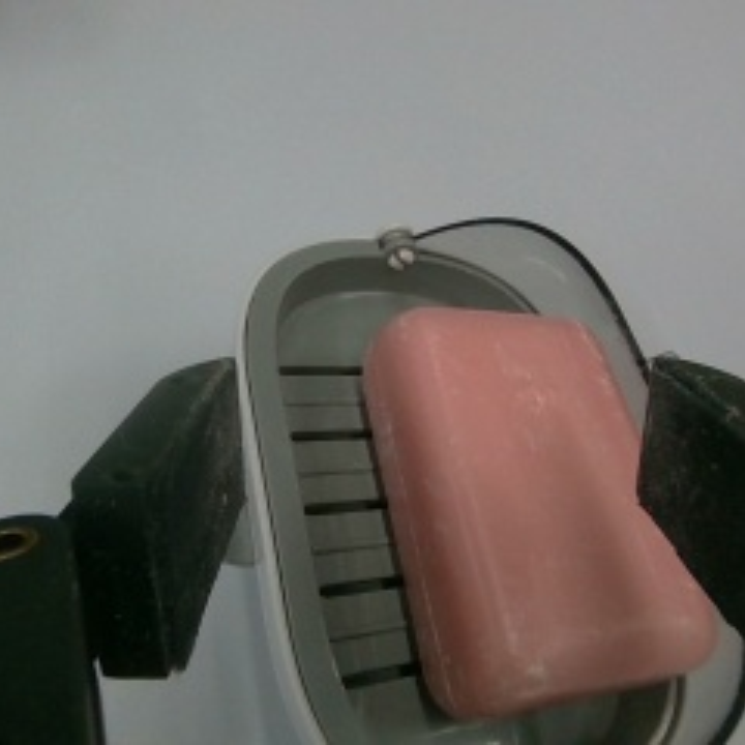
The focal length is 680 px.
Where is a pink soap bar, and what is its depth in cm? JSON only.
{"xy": [563, 613], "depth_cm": 11.0}
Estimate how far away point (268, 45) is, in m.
0.282
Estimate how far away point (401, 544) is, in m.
0.124
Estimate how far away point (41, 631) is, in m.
0.053
